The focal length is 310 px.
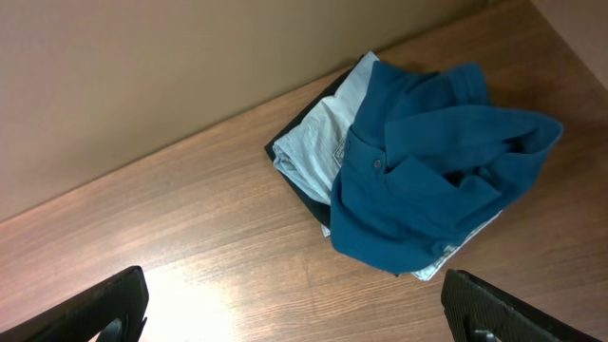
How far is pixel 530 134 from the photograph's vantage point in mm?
311

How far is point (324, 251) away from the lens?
46.8 cm

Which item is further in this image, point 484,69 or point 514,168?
point 484,69

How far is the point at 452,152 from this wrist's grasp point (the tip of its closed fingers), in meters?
0.286

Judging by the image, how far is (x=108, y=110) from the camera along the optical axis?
0.481m

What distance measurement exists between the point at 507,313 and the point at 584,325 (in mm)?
433

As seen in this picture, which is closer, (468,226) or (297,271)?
(468,226)

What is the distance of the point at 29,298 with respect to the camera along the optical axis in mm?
600

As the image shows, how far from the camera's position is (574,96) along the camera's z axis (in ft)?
1.435

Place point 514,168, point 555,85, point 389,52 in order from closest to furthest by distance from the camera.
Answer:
point 514,168 → point 555,85 → point 389,52

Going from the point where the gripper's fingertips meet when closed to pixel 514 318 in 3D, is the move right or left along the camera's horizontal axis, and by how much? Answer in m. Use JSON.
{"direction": "right", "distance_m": 0.046}

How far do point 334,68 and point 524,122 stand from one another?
0.334m

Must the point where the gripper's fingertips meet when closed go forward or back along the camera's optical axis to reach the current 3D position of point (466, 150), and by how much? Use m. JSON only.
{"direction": "forward", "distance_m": 0.231}

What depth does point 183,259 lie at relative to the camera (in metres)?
0.531

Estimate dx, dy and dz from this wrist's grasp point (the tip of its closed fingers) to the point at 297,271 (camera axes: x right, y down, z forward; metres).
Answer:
(-0.005, 0.120, 0.376)

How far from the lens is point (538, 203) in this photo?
40.9cm

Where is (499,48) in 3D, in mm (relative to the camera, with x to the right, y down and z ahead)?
(319, -195, 492)

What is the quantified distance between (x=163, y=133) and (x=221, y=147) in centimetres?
11.3

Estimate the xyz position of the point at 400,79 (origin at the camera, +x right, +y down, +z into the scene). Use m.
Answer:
(0.117, -0.107, 0.362)

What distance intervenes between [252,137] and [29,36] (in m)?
0.325

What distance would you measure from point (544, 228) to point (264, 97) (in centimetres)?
47.5

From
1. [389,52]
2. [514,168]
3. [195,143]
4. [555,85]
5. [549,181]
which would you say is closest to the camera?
[514,168]

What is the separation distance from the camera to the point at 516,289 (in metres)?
0.386

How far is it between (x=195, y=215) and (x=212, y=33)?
0.309 m

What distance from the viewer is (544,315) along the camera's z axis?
0.064 m

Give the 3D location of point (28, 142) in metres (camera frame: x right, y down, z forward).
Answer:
(-0.440, -0.044, 0.491)

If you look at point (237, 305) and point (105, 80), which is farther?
point (237, 305)
